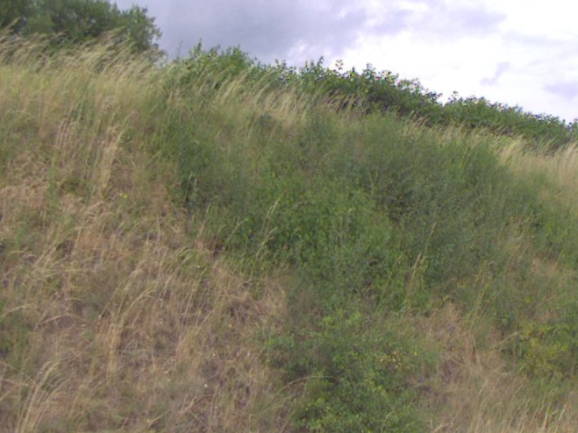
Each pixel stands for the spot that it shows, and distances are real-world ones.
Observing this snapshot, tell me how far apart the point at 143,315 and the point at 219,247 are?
1.71 meters

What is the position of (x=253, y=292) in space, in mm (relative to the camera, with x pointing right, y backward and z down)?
(-362, -8934, 754)

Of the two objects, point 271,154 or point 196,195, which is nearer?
point 196,195

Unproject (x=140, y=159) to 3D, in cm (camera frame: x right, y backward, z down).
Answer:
(-177, -1053, -65)

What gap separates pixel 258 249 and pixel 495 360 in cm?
302

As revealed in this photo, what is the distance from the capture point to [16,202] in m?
8.37

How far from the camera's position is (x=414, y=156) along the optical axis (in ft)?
43.8

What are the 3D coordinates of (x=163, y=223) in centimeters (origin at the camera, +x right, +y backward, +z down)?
(-136, -953, 8)

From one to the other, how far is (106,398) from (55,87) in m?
5.85

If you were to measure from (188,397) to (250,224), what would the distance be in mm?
2615

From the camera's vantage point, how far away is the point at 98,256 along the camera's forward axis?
8266 mm

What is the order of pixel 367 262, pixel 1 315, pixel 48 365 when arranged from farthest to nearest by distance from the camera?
pixel 367 262, pixel 1 315, pixel 48 365

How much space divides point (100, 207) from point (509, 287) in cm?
562

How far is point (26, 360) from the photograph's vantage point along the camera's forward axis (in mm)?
6693

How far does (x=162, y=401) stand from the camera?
6770 mm

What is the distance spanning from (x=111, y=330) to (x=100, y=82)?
5.44 meters

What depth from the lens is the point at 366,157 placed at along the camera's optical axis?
12490 millimetres

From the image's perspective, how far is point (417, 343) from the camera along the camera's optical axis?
9.36 metres

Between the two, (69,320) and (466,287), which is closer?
(69,320)

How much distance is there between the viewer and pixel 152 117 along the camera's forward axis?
11.4m

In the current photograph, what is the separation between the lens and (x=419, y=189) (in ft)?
39.8

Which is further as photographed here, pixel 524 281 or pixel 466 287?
pixel 524 281

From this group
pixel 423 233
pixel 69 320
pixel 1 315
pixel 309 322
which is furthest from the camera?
pixel 423 233
